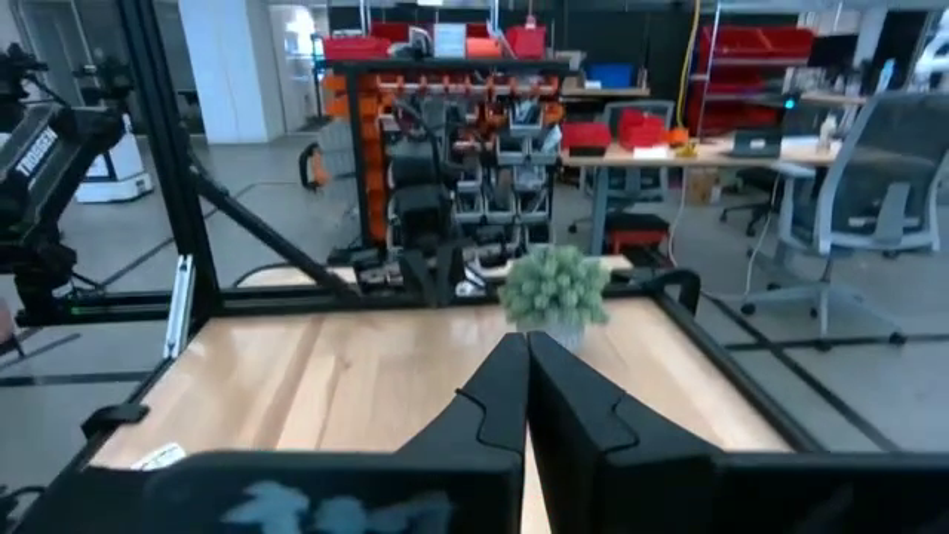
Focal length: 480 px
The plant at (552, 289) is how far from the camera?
22.7 in
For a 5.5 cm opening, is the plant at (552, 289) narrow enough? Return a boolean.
false
